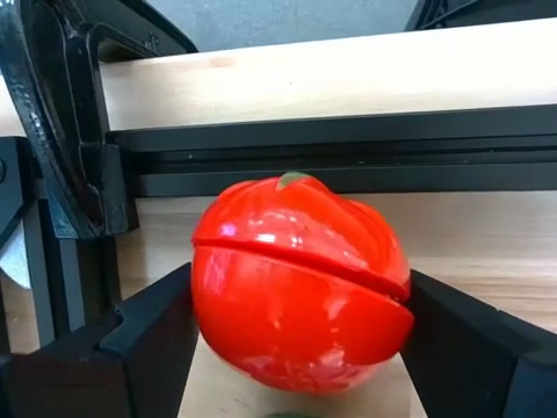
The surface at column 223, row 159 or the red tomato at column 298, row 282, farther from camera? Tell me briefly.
The surface at column 223, row 159 is further away.

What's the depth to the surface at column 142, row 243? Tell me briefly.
The surface at column 142, row 243 sits about 13.3 centimeters away.

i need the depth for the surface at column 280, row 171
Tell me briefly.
About 10.3 centimeters.

